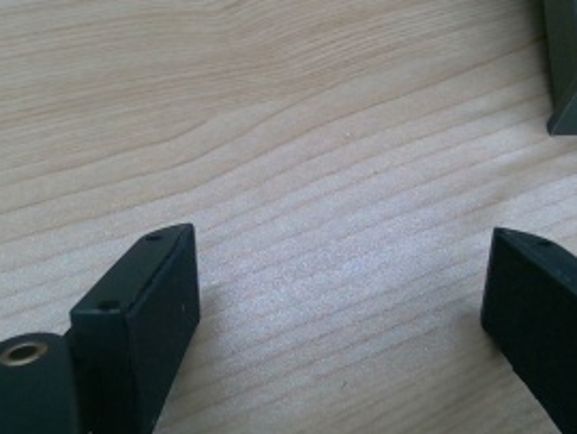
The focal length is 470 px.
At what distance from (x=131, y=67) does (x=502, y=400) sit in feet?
0.464

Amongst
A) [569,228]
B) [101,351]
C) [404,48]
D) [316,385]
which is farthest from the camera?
[404,48]

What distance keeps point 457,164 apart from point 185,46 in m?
0.095

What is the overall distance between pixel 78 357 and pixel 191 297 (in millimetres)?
27

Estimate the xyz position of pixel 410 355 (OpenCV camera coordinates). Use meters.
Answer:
(0.028, 0.032, 0.106)

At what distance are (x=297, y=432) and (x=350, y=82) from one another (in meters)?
0.103

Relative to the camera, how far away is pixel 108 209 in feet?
0.412

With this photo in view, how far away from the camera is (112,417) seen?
66 millimetres

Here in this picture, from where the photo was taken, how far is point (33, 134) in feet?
0.453

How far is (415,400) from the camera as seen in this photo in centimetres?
10.1

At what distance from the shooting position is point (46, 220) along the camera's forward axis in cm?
12.4

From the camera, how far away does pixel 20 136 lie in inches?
5.42

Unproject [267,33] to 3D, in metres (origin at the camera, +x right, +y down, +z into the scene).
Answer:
(-0.007, -0.062, 0.159)

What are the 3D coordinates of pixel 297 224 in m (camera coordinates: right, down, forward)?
(0.002, 0.002, 0.123)

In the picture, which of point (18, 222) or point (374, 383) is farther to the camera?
point (18, 222)

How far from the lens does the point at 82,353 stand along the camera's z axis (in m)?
0.065

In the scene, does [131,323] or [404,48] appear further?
[404,48]

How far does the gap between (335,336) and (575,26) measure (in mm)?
111

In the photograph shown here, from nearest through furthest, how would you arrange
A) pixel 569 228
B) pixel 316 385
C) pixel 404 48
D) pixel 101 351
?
1. pixel 101 351
2. pixel 316 385
3. pixel 569 228
4. pixel 404 48

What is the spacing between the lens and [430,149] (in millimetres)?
135

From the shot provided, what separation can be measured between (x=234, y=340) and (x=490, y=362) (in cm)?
5.9

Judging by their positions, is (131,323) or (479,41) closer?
(131,323)

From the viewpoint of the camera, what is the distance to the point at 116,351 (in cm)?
6.5
